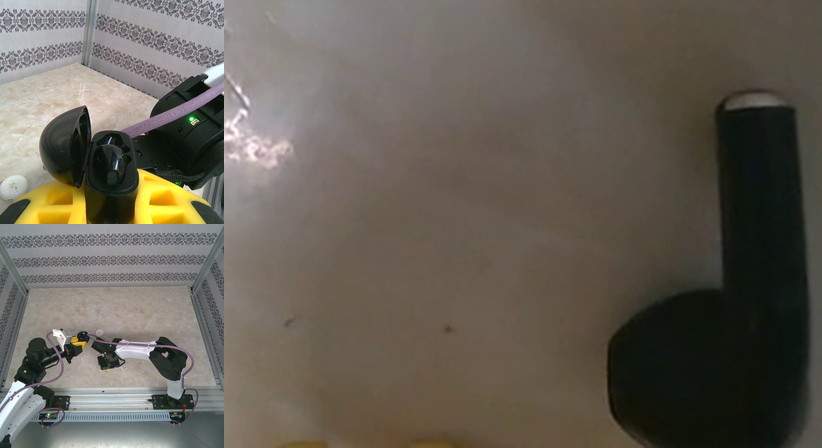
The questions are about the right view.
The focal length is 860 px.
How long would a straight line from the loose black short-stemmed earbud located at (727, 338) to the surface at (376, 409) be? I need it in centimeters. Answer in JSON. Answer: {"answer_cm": 3.6}
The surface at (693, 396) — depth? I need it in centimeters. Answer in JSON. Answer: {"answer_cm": 7.8}
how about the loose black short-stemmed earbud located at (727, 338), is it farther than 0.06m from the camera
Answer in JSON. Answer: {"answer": true}
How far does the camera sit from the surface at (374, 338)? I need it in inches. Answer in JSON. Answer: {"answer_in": 3.4}
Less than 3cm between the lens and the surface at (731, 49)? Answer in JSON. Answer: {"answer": false}
